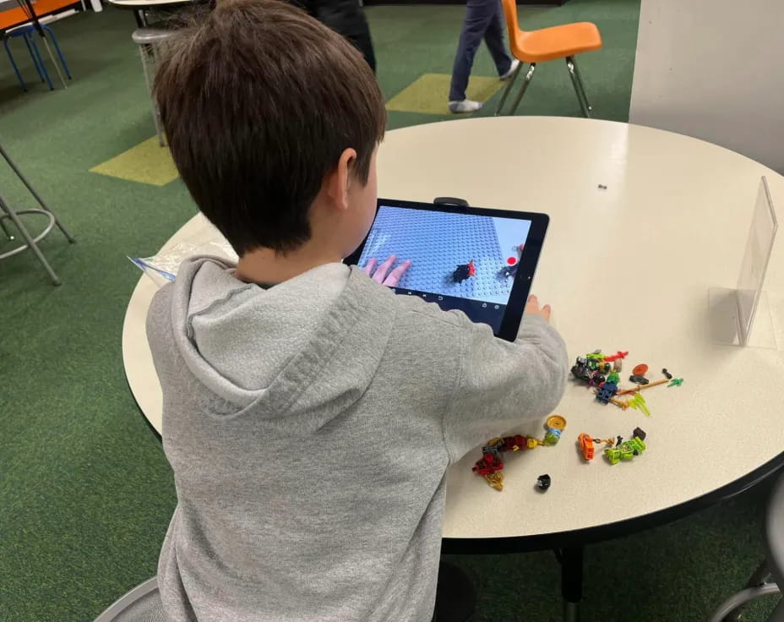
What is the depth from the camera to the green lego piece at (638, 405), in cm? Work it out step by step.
Opposite edges: (636, 392), (646, 416)
True size across the view ≈ 3.2 cm
Size in pixels = √((646 - 636)² + (416 - 392)²) = 26 px
Focal length ≈ 620 px
Distance = focal length · true size / size in pixels = 620 · 3.2 / 26 = 76.3 cm
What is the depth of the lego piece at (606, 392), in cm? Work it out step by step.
Opposite edges: (606, 381), (606, 404)
True size across the view ≈ 2.9 cm
Size in pixels = 404 - 381 = 23 px
Distance = focal length · true size / size in pixels = 620 · 2.9 / 23 = 78.2 cm
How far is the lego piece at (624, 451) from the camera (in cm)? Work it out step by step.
Opposite edges: (604, 460), (643, 441)
True size across the view ≈ 5.1 cm
Size in pixels = √((643 - 604)² + (460 - 441)²) = 43 px
Distance = focal length · true size / size in pixels = 620 · 5.1 / 43 = 73.5 cm
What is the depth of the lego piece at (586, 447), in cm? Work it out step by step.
Opposite edges: (583, 433), (586, 462)
True size across the view ≈ 3.5 cm
Size in pixels = √((586 - 583)² + (462 - 433)²) = 29 px
Distance = focal length · true size / size in pixels = 620 · 3.5 / 29 = 74.8 cm
